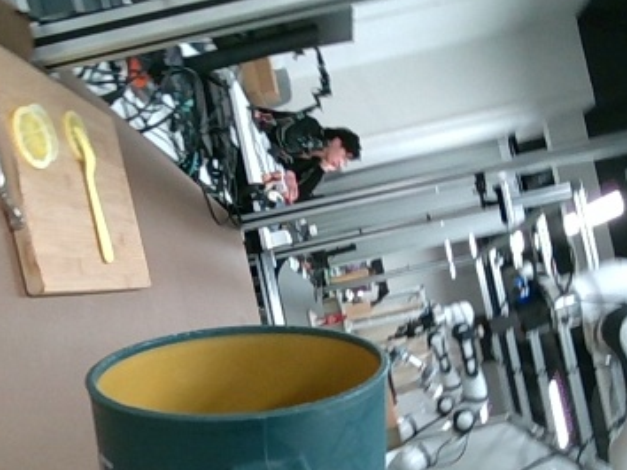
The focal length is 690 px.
The spot at x=147, y=238 has a depth from the camera of 106.5 centimeters.
The spot at x=190, y=215 has a depth from the camera of 138.1 centimeters.
The spot at x=195, y=337 has a depth from the camera of 21.8 centimeters.
The spot at x=328, y=7 has a depth from the camera of 77.7 centimeters.
The spot at x=208, y=438 has a depth from the camera of 14.9 centimeters.
The spot at x=75, y=96 has a depth from the camera of 84.8 centimeters.
The distance between the camera and the spot at x=199, y=169 comes out to 155.5 centimeters.
